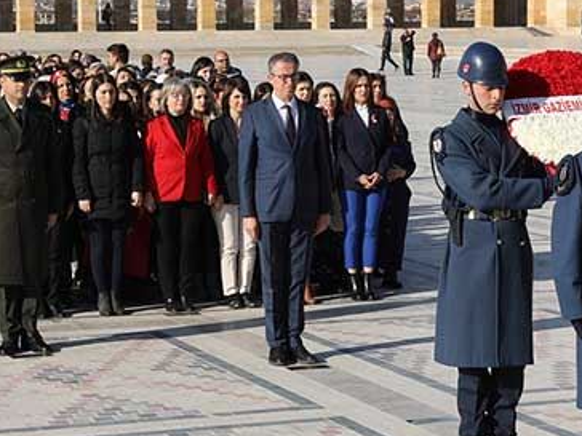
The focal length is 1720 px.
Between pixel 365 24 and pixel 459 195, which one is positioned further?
pixel 365 24

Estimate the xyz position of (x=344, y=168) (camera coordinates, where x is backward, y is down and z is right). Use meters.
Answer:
(-12.21, -0.35, 0.38)

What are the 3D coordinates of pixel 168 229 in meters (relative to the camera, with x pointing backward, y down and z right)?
(-11.77, 0.08, -0.84)

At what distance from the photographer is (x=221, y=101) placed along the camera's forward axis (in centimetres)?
1228

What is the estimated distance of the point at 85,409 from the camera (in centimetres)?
879

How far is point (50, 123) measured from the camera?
1013 centimetres

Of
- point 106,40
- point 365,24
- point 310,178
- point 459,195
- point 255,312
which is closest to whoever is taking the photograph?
point 459,195

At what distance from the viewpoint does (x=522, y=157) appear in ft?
24.3

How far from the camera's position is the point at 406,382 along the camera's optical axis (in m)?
9.46

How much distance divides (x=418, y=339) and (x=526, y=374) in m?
1.17

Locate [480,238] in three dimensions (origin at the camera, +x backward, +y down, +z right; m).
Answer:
(-7.36, 0.09, 0.80)

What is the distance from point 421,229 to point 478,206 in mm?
8595

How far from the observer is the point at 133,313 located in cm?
1176

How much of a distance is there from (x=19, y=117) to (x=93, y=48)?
43.9 metres

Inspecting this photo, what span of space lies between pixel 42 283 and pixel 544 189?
4076 millimetres

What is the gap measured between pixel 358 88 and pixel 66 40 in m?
43.8

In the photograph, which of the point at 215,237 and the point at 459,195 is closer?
the point at 459,195

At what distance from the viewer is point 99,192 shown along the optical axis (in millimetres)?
11603

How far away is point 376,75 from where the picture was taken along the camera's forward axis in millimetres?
12547

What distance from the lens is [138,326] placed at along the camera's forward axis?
36.9 ft

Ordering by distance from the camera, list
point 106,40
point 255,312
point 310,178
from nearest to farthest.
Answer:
point 310,178 < point 255,312 < point 106,40

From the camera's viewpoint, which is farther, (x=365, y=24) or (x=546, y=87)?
(x=365, y=24)

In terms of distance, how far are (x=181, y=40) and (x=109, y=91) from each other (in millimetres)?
45589
